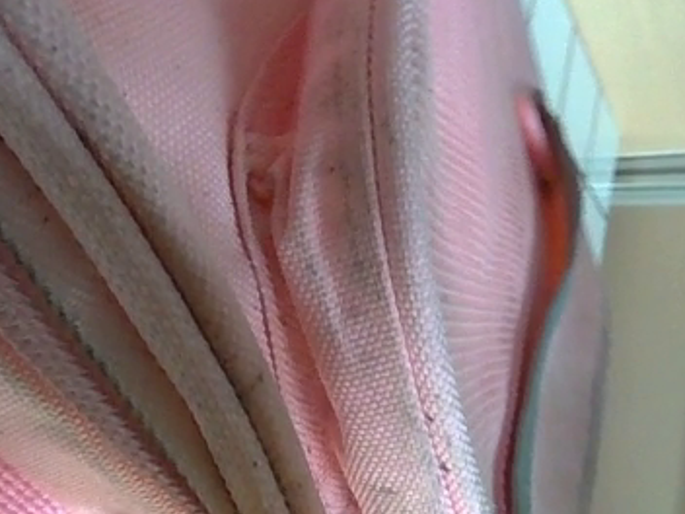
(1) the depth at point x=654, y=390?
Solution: 0.803 meters
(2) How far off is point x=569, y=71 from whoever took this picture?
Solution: 0.679 meters
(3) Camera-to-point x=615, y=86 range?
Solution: 0.766 meters
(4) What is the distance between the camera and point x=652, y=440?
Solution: 0.786 meters
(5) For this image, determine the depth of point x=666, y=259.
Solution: 0.849 meters
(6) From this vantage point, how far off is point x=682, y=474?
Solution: 0.764 meters
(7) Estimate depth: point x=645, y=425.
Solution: 0.794 meters
